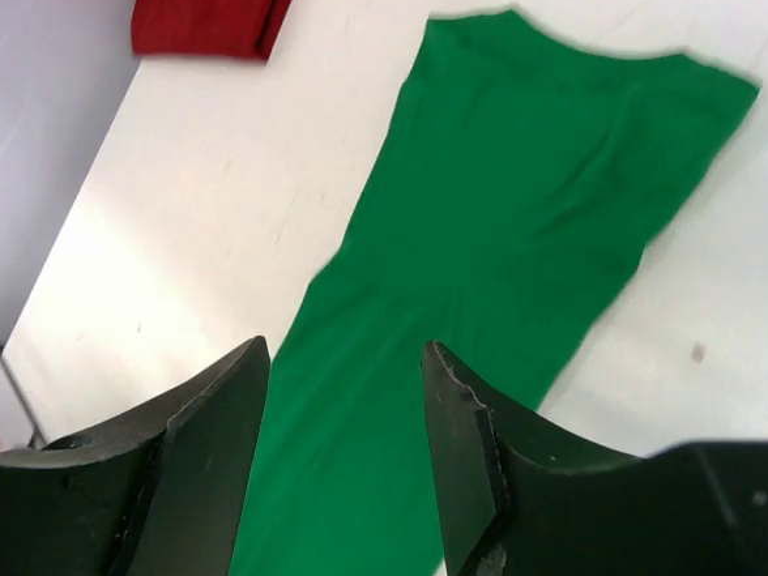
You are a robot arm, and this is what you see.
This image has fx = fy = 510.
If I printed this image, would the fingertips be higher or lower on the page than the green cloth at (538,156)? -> Lower
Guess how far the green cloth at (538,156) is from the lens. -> 35.2 centimetres
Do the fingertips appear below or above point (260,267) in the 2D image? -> Below
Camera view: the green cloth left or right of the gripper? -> Right
